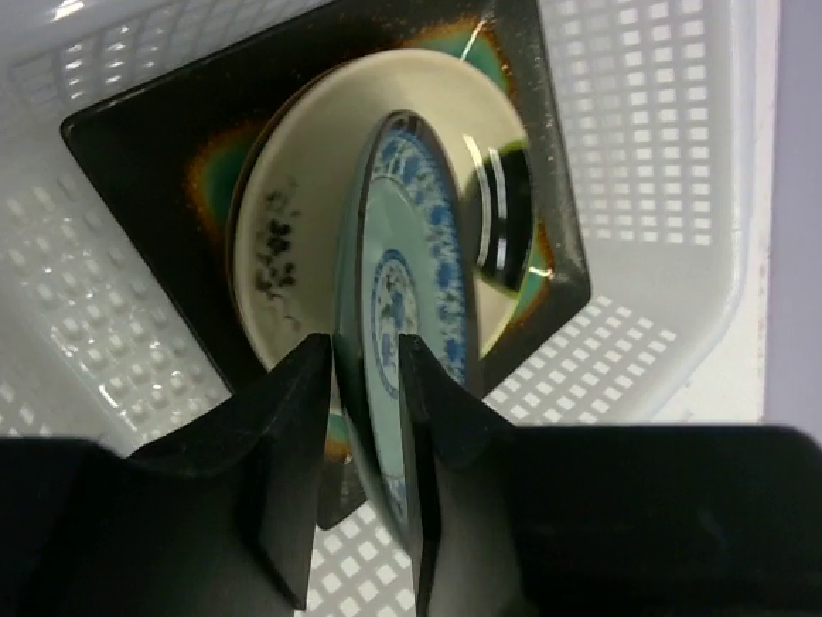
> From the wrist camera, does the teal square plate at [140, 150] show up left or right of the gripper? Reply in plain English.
From the hand's current position, the teal square plate at [140, 150] is to the left.
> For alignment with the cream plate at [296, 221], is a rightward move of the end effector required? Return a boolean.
false
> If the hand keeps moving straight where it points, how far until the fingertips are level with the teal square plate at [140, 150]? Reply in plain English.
Counting only the direction the gripper points, the teal square plate at [140, 150] is ahead of the jaw tips by 6.1 centimeters.
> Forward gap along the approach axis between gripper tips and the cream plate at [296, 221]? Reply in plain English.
The forward distance from the fingertips along the approach axis to the cream plate at [296, 221] is 5.9 centimeters.
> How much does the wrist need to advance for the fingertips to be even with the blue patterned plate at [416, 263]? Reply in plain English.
The along-axis distance from the fingertips to the blue patterned plate at [416, 263] works out to 5.6 centimeters.
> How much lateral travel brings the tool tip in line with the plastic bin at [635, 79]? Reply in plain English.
The left/right gap between the gripper fingers and the plastic bin at [635, 79] measures 13.0 centimeters right.
